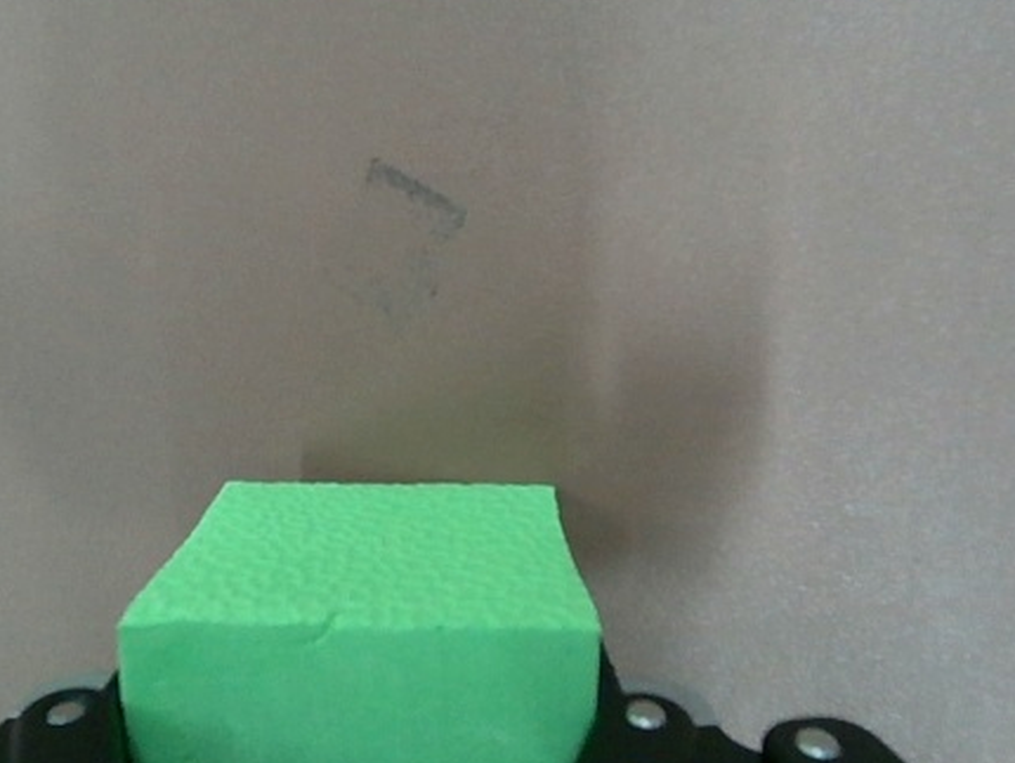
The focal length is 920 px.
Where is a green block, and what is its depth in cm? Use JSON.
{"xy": [359, 664], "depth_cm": 11.2}
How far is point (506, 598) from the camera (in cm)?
12.0
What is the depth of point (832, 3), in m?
0.147
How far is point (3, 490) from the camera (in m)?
0.189
